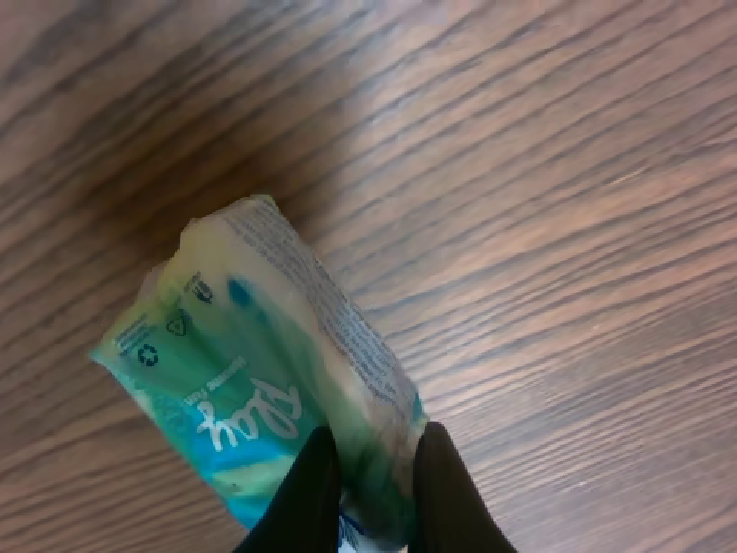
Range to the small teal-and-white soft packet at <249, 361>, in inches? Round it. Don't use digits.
four inches

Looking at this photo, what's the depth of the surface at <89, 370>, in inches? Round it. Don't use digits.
six inches

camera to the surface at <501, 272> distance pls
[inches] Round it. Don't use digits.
six inches

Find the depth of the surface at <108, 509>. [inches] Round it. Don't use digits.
seven inches

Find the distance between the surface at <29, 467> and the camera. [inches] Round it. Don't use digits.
six inches

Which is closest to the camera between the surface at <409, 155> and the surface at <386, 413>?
the surface at <386, 413>

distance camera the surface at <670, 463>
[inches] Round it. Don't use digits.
eight inches

